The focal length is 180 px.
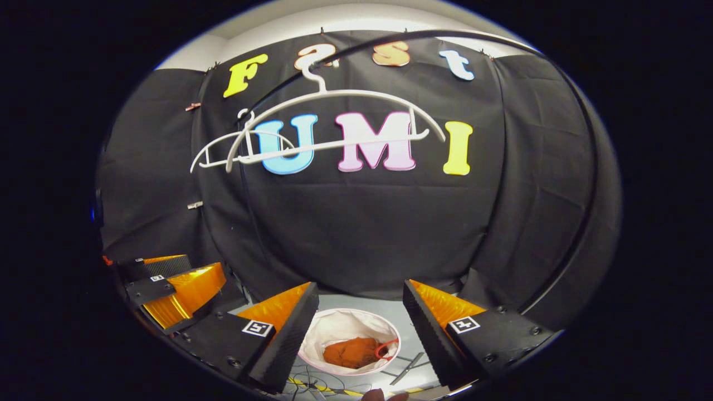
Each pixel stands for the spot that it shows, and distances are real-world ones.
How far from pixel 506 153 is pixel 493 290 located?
3.332 feet

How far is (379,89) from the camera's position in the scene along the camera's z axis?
0.65 m

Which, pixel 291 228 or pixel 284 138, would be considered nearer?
pixel 284 138

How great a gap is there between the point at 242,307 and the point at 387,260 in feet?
4.24

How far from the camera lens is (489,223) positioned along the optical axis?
880 mm

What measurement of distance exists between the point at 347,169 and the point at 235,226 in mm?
779

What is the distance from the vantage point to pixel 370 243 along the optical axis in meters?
0.91

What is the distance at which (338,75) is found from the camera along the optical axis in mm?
628

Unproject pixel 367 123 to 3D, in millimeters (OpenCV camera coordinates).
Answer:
(44, -400, 703)

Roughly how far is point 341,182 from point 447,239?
0.68m

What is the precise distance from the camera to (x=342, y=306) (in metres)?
1.05

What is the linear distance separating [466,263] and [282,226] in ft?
3.94

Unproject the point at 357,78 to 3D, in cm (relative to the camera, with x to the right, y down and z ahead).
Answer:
(0.1, -66.8, 63.5)

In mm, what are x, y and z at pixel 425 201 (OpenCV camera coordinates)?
(329, -19, 816)

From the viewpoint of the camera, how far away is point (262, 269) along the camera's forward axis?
102.0 cm

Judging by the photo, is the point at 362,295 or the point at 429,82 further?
the point at 362,295

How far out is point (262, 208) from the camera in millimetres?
848

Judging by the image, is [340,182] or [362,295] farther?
[362,295]

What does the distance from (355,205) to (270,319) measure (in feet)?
2.47

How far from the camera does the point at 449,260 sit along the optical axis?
0.98 meters

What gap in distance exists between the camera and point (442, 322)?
7.1 centimetres
